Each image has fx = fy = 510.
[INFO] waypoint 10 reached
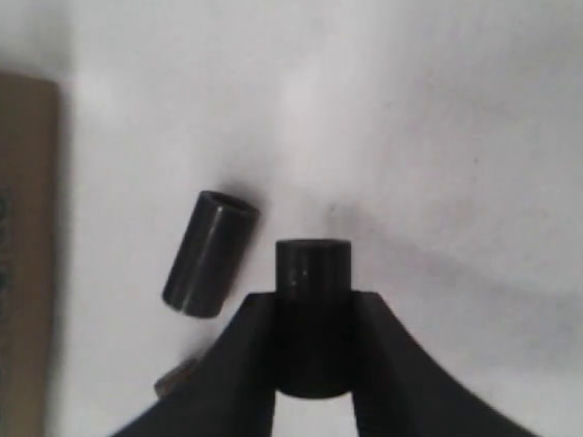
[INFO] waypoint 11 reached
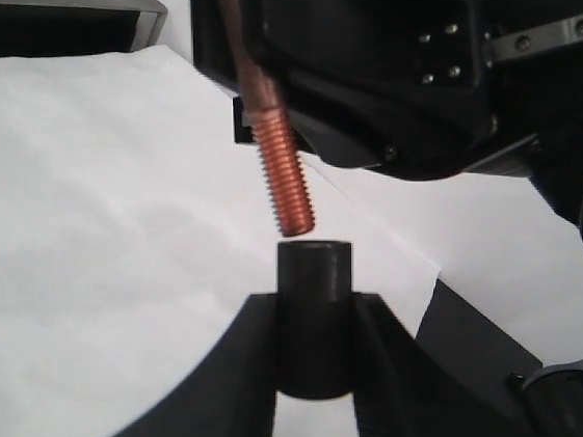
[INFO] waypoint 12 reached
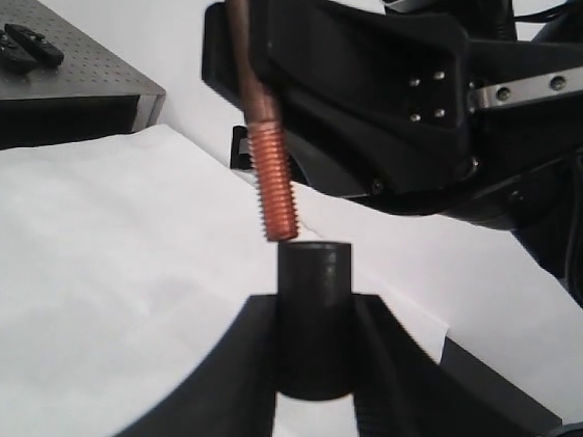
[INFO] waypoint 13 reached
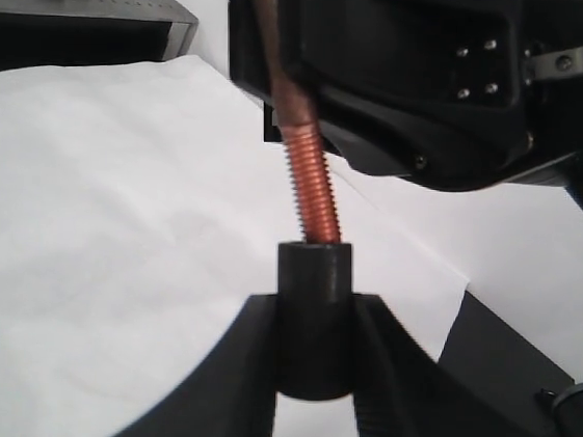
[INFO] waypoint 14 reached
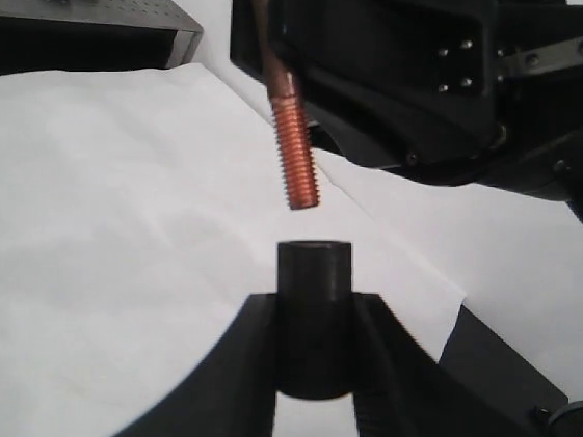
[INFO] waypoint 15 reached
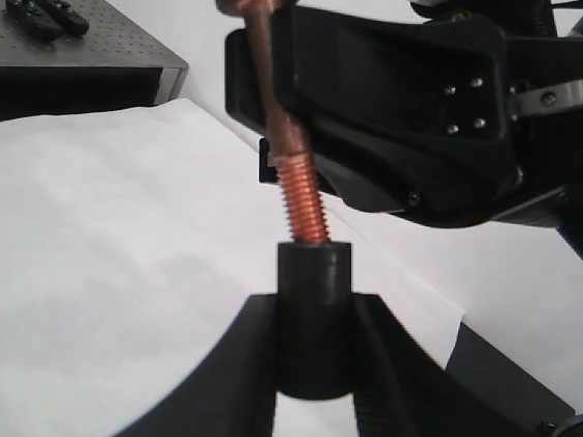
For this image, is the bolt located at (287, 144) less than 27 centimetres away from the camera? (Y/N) Y
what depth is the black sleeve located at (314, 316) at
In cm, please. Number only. 10.8
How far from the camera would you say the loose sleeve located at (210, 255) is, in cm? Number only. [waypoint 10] 13.4
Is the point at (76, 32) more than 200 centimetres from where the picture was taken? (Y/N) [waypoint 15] N
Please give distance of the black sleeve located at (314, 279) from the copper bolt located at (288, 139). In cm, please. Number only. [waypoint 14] 3.5
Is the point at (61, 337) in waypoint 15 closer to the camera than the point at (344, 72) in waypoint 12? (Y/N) N
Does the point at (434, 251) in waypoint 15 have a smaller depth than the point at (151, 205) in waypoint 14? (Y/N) N
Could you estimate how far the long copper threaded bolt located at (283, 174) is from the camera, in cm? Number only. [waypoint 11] 11.9
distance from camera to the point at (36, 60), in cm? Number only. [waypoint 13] 63.0
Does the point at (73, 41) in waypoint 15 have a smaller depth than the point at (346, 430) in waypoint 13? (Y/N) N
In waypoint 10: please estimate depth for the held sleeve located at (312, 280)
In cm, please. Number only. 10.8
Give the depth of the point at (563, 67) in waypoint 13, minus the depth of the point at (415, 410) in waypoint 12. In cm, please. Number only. 5.6
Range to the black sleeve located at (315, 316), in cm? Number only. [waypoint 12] 10.8
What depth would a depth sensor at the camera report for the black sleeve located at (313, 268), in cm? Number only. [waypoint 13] 10.9
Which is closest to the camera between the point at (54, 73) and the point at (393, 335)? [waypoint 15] point at (393, 335)
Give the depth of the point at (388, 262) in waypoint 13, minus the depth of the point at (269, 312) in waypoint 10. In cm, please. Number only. 56.7
